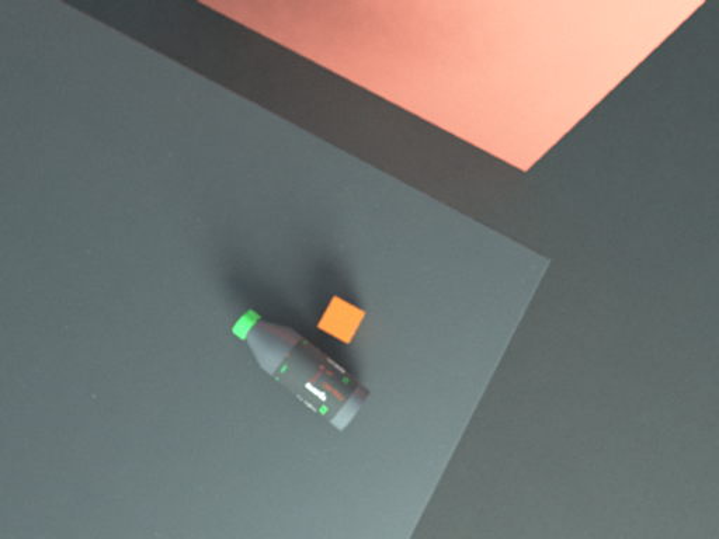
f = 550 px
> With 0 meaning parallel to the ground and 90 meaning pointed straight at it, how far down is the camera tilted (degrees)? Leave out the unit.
84
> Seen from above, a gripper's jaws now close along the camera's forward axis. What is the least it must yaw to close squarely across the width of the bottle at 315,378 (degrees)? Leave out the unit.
38
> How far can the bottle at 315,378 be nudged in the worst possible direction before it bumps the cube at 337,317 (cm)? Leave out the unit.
2
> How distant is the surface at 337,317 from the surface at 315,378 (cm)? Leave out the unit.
7
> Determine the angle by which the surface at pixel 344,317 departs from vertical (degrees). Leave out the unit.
90
